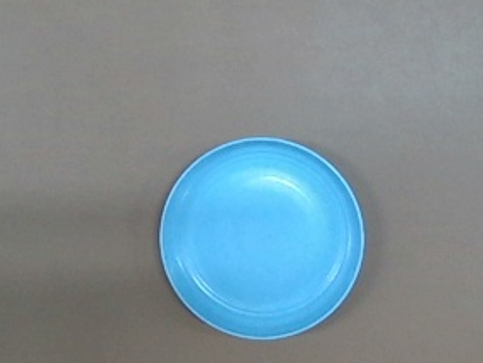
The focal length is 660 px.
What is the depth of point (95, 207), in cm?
66.4
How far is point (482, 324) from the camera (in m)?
0.655
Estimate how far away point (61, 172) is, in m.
0.662
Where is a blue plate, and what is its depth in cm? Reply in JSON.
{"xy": [263, 221], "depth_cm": 65.1}
